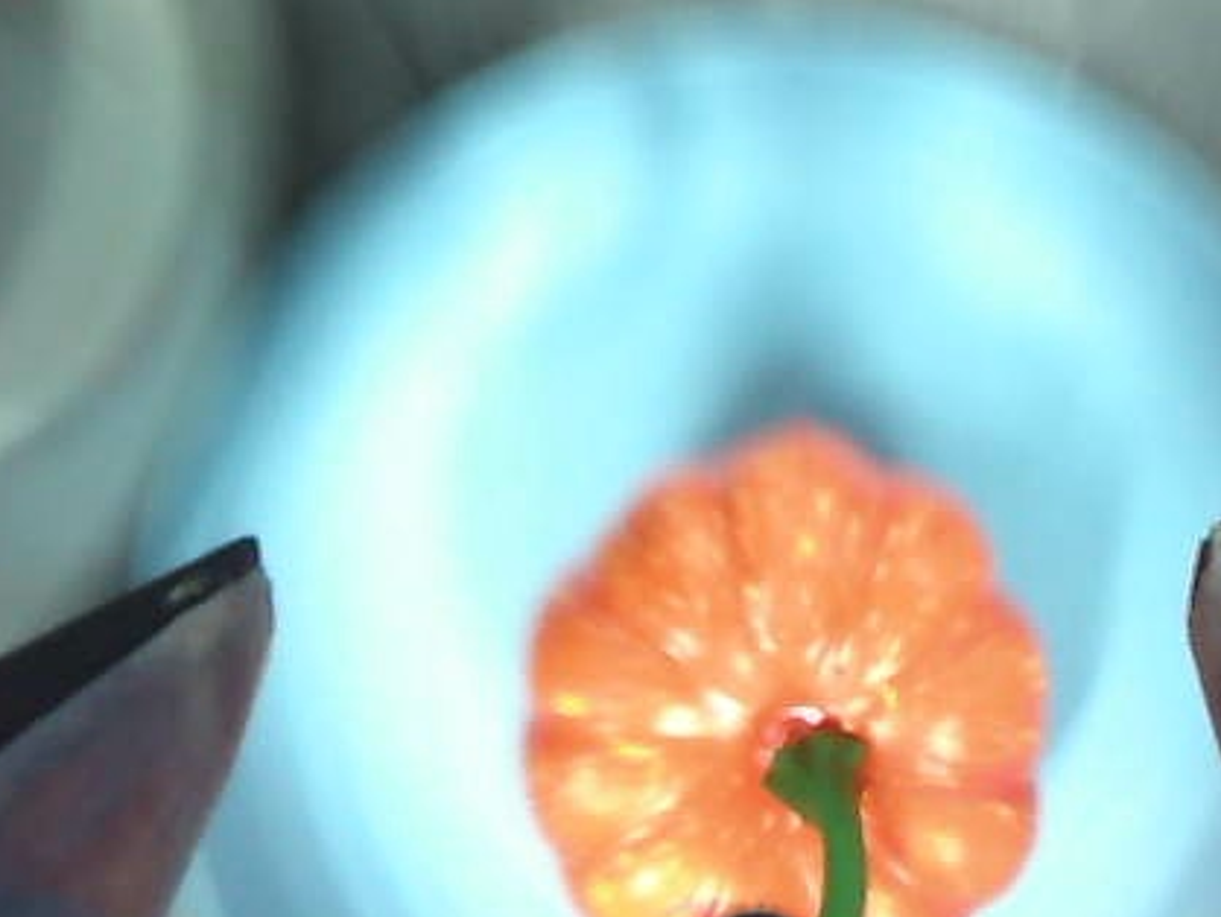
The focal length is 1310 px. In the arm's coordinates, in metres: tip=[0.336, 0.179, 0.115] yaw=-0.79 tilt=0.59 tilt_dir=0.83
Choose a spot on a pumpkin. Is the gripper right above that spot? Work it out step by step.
Pumpkin: pixel (793, 690)
Going straight down, the gripper lands at: (741, 582)
Error right in the picture ≈ 0.006 m
Error up in the picture ≈ -0.013 m
Picture right, in the arm's axes = (cos(yaw), sin(yaw)) = (cos(-0.79), sin(-0.79)) = (0.704, -0.710)
Picture up, in the arm's axes = (-sin(yaw), cos(yaw)) = (0.710, 0.704)
Move = error right · picture right + error up · picture up = 0.006 · (0.704, -0.710) + (-0.013) · (0.710, 0.704) = (-0.005, -0.013) m
Goal = tip + move = (0.336, 0.179) + (-0.005, -0.013) = (0.331, 0.166) m
Distance to move = √((-0.005)² + (-0.013)²) = 0.014 m
Lined up (within 0.02 m)? 0.014 < 0.02, so yes
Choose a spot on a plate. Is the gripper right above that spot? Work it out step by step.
Plate: pixel (1152, 384)
Going straight down, the gripper lands at: (741, 582)
Error right in the picture ≈ 0.070 m
Error up in the picture ≈ 0.036 m
Picture right, in the arm's axes = (cos(yaw), sin(yaw)) = (cos(-0.79), sin(-0.79)) = (0.704, -0.710)
Picture up, in the arm's axes = (-sin(yaw), cos(yaw)) = (0.710, 0.704)
Move = error right · picture right + error up · picture up = 0.070 · (0.704, -0.710) + 0.036 · (0.710, 0.704) = (0.075, -0.024) m
Goal = tip + move = (0.336, 0.179) + (0.075, -0.024) = (0.411, 0.155) m
Distance to move = √(0.075² + (-0.024)²) = 0.079 m
Lined up (within 0.02 m)? 0.079 ≥ 0.02, so no
